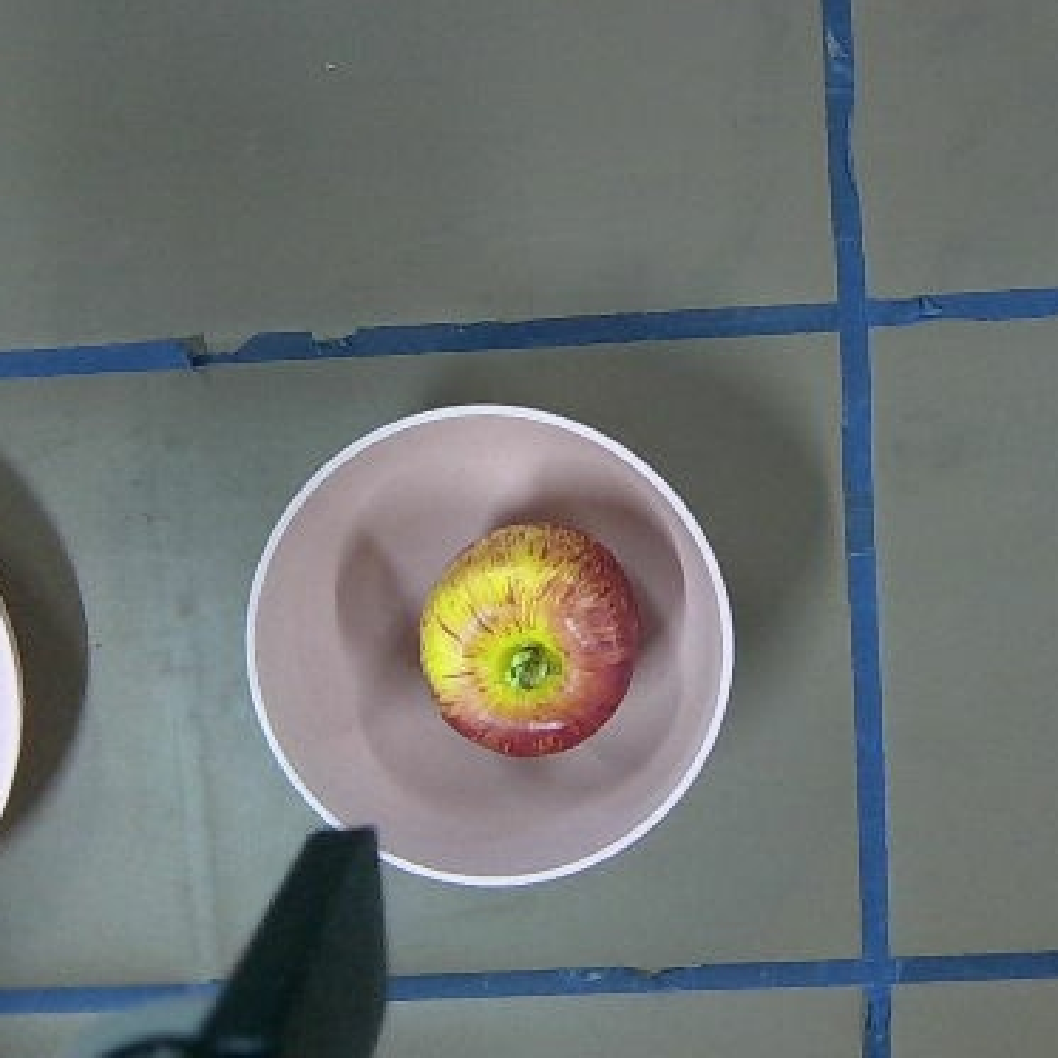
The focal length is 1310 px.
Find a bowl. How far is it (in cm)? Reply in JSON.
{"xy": [364, 540], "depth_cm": 45.1}
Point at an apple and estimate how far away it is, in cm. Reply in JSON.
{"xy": [529, 631], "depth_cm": 40.5}
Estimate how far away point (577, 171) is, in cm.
45.3
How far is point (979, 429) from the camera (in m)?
0.456
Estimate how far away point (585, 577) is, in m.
0.415
